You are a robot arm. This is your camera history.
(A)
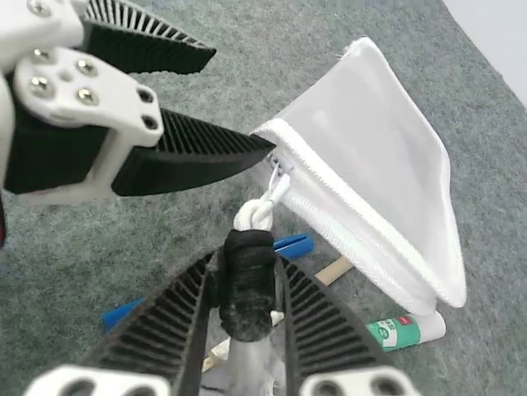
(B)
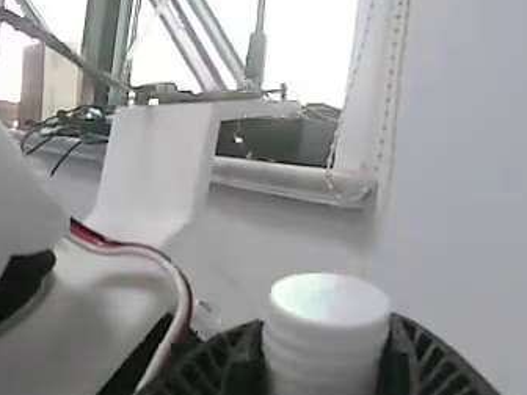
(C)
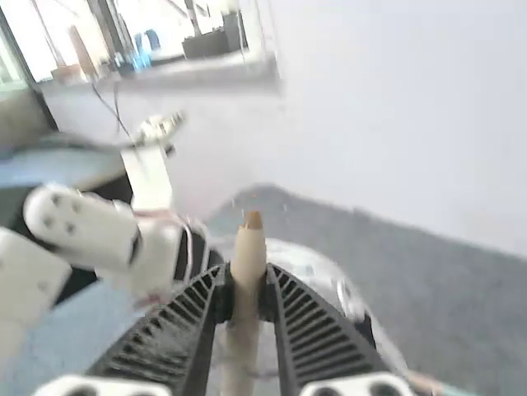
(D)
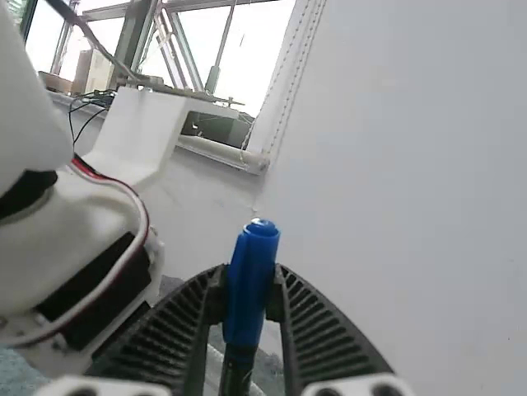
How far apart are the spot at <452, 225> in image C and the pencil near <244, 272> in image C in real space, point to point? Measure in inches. Straight line: 22.1 inches.
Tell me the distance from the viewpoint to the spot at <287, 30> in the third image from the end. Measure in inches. That's 35.9 inches.
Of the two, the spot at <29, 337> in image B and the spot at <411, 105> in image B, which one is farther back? I think the spot at <411, 105> in image B.
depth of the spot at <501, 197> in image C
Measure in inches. Looks like 20.8 inches.
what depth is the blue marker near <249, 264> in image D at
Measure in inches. 4.7 inches.
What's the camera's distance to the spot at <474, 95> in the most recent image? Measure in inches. The spot at <474, 95> in the most recent image sits about 15.6 inches away.
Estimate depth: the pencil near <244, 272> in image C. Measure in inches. Its depth is about 4.8 inches.
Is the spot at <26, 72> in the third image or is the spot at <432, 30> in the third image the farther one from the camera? The spot at <26, 72> in the third image, I'd say.
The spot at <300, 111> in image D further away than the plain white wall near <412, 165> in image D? Yes.
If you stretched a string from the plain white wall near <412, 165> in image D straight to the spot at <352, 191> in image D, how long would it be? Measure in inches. ~3.1 inches
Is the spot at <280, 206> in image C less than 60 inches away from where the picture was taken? Yes.
